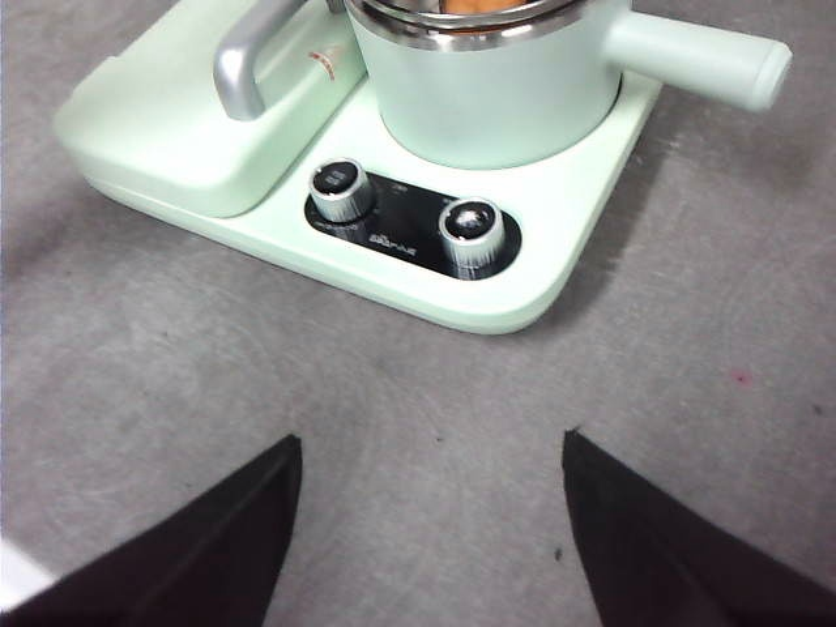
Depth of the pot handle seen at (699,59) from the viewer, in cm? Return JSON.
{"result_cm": 27.8}

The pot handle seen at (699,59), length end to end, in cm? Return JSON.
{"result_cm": 8.3}

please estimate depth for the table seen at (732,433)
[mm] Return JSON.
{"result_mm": 297}

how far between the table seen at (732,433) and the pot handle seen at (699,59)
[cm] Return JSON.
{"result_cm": 18.2}

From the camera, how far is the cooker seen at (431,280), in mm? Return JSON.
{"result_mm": 309}

